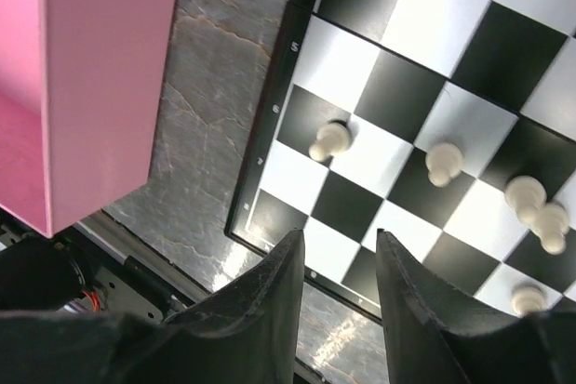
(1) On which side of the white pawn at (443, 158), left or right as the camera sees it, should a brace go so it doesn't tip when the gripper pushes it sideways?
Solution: Right.
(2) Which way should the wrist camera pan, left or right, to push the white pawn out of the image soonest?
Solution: Left.
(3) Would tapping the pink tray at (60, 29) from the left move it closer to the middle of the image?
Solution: Yes.
